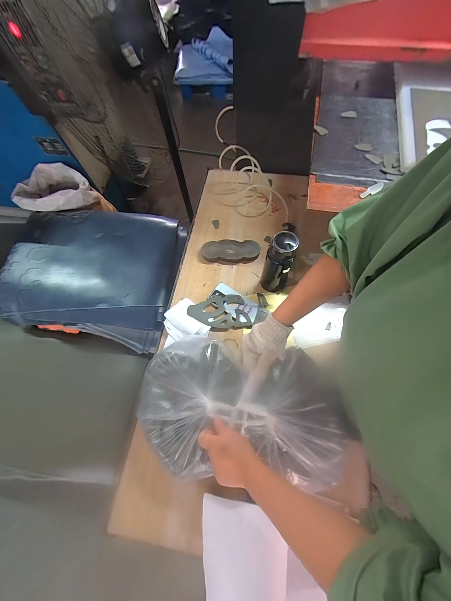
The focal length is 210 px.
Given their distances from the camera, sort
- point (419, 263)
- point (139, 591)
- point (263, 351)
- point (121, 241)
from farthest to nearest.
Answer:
point (139, 591)
point (121, 241)
point (263, 351)
point (419, 263)

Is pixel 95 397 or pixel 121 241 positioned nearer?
pixel 95 397

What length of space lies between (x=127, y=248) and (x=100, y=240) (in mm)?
148

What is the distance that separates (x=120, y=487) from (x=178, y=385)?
1.101 feet

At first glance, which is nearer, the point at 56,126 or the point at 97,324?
the point at 97,324

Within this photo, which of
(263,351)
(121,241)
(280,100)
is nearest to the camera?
(263,351)

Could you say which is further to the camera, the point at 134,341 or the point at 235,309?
the point at 134,341

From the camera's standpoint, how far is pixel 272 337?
0.410 metres

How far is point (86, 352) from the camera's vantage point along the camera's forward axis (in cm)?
102.4

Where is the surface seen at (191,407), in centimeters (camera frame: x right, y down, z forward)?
(-7.2, 22.3, 44.7)

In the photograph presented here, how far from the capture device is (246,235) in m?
0.825

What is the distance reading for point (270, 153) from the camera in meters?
0.895

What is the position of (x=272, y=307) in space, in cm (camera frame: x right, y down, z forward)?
(15.2, 2.2, 69.8)

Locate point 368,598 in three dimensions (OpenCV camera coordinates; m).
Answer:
(0.135, 0.281, 0.202)

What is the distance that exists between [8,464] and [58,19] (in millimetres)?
1605

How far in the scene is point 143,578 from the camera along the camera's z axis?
128.7cm

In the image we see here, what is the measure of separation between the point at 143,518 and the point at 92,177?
182.0cm

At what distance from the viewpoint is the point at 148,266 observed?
99.7 centimetres

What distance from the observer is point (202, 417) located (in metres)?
0.461

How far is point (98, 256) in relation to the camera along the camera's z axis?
40.38 inches

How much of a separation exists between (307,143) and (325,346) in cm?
79.1

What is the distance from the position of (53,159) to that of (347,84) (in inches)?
63.36

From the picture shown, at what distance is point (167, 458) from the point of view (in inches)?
17.33
